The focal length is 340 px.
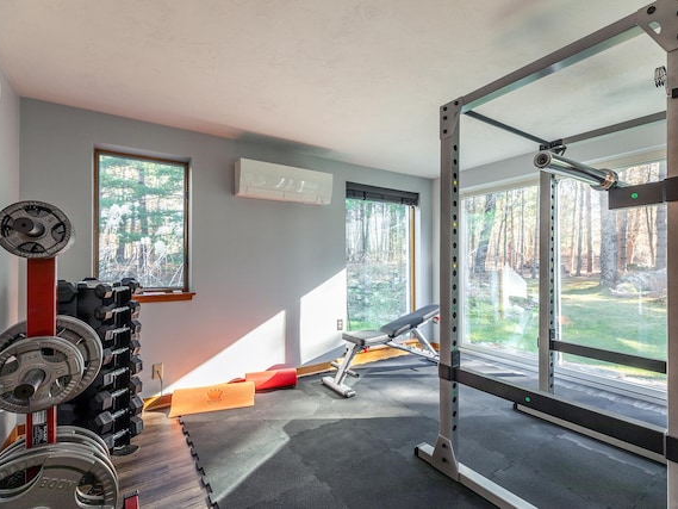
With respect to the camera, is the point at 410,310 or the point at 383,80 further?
the point at 410,310

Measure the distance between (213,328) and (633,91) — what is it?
3529mm

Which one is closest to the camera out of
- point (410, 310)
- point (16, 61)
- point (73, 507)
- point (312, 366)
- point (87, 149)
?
point (73, 507)

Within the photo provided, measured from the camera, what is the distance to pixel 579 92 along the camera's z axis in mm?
2149

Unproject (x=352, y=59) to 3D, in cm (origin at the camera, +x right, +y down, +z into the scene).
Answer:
(7, -105, 182)

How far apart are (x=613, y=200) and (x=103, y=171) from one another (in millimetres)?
3272

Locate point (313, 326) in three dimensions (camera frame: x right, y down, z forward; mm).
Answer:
(-255, 744, 3532)

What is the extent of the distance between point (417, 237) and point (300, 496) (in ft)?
10.9

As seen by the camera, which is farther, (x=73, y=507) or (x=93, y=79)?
(x=93, y=79)

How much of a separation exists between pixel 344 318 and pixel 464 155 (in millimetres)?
2179

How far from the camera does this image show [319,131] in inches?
113

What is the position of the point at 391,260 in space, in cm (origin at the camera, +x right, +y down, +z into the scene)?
(67, 8, 428)

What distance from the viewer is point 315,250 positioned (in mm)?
3565

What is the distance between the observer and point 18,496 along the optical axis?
4.01ft

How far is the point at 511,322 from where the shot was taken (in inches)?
148

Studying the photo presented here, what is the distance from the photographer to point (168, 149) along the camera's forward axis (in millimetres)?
2807

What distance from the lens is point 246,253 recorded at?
3148 mm

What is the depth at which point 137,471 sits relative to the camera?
1899 mm

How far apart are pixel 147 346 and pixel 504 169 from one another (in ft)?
12.6

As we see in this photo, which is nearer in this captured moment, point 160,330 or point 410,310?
point 160,330

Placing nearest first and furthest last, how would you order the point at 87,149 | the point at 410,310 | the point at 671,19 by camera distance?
the point at 671,19 → the point at 87,149 → the point at 410,310

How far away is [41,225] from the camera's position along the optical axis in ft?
4.16

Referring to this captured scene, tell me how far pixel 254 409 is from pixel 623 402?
296cm
